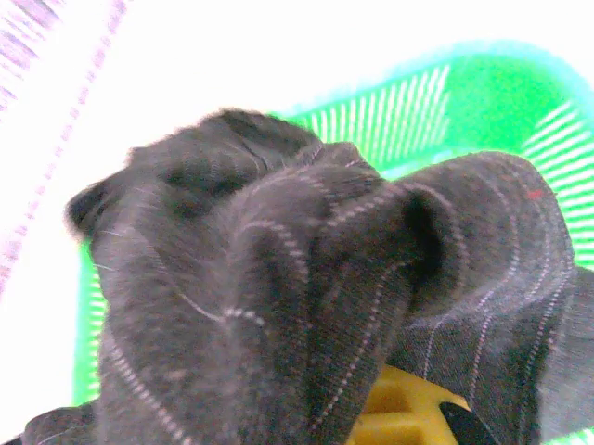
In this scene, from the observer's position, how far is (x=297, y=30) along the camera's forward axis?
40.1 centimetres

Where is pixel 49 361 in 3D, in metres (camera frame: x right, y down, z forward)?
(-0.272, 0.148, 0.397)

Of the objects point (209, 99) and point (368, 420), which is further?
point (209, 99)

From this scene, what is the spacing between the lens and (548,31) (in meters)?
0.316

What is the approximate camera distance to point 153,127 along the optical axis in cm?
43.1

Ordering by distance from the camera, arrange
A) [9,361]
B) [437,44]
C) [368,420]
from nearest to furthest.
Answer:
[368,420], [437,44], [9,361]

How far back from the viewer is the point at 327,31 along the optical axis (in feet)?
1.274

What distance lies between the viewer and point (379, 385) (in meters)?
0.071

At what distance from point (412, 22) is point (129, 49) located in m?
0.358

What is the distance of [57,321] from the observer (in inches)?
16.04

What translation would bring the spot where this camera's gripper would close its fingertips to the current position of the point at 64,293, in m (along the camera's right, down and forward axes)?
(-0.267, 0.041, 0.320)

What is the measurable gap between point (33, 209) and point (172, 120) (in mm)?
223

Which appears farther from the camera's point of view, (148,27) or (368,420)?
(148,27)

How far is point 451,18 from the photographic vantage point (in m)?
0.348

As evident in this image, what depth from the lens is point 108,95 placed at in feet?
1.539

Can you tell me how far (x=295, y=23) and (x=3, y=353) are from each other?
50.6 cm

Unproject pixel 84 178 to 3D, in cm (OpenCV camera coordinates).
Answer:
(-26.2, -5.9, 44.7)

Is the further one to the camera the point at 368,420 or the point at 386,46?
the point at 386,46

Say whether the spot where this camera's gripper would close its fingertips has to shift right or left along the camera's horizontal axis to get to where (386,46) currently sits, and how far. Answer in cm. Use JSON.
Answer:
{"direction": "right", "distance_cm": 8.9}

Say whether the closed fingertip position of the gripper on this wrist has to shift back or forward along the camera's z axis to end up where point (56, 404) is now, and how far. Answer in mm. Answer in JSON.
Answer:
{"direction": "forward", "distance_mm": 287}

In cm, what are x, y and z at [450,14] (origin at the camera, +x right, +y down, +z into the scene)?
(14.8, -20.5, 34.9)

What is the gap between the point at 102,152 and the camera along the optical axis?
0.448 m

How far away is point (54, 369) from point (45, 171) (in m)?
0.250

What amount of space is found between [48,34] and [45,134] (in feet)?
0.418

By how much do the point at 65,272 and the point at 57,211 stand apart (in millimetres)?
82

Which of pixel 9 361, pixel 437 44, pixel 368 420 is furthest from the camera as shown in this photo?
pixel 9 361

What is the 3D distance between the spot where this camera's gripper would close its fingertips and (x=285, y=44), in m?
0.389
